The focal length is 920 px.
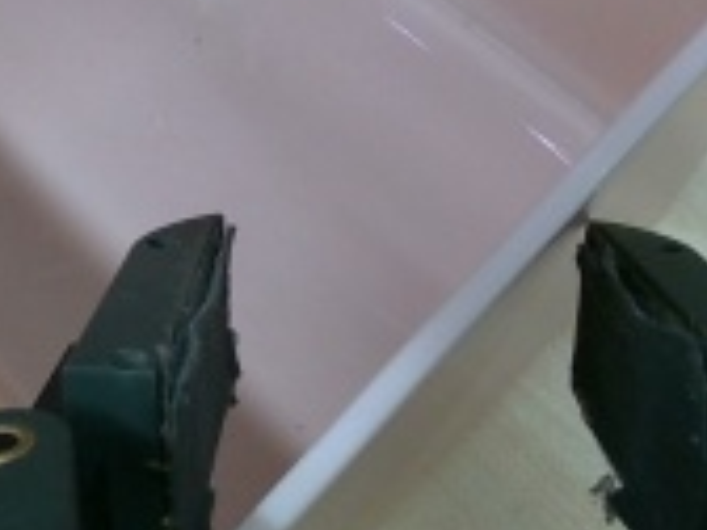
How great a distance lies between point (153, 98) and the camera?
227mm

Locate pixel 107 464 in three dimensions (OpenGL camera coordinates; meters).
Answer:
(-0.020, -0.016, -0.074)

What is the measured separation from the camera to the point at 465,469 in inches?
7.54

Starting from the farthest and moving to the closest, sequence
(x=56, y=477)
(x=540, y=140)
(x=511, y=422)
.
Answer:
(x=540, y=140)
(x=511, y=422)
(x=56, y=477)

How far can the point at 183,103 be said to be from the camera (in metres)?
0.226

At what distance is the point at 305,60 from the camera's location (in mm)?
228

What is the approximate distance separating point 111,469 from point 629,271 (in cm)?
5.2

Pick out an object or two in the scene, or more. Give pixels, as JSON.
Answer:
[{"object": "box", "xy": [528, 300]}]

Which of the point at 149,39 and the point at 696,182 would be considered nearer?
the point at 696,182

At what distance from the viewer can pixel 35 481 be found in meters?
0.065

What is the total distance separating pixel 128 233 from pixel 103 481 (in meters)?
0.147

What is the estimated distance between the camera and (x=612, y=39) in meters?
0.200

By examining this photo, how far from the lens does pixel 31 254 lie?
0.707ft

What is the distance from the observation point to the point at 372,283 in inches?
8.15

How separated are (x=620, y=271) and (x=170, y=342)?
4.5 centimetres

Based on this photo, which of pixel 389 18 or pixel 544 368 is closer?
pixel 544 368

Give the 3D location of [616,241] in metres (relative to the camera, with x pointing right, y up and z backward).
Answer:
(0.027, 0.002, -0.093)
